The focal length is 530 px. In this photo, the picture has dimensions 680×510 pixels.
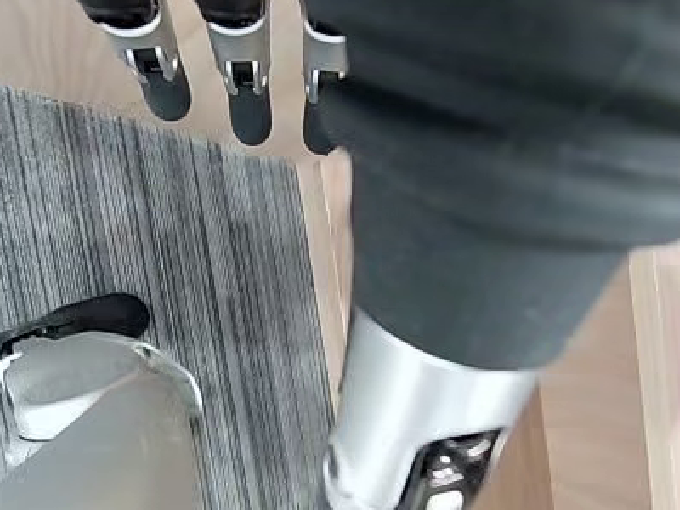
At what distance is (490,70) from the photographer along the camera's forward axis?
5.6 cm

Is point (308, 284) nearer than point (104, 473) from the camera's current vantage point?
No

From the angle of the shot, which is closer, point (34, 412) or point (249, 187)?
point (34, 412)

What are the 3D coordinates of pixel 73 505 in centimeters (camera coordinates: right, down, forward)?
(-9.2, 8.7, 17.4)

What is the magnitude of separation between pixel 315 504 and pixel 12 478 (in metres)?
0.609

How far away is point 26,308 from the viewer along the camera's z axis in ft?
1.830

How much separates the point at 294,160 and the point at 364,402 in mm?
655

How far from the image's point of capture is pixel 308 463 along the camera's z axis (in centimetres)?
73.0

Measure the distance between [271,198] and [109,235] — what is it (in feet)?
0.707

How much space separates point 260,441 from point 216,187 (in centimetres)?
34.0

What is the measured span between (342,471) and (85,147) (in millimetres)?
606

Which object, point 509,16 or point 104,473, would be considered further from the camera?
point 104,473

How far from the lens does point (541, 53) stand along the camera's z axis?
0.054 metres

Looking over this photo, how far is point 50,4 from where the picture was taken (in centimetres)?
35.8

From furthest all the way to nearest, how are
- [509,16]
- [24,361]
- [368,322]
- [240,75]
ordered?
[24,361] > [240,75] > [368,322] > [509,16]

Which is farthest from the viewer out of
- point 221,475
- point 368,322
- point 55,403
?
point 221,475

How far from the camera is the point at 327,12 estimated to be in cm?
6.5

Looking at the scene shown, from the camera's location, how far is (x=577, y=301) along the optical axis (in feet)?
0.232

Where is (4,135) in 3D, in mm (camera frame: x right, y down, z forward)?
(-367, -132, 553)

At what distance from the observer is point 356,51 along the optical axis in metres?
0.064

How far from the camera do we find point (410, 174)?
6.4 centimetres

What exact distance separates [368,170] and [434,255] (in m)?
0.014

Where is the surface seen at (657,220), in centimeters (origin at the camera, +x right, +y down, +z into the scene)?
(3.5, -0.4, 6.4)
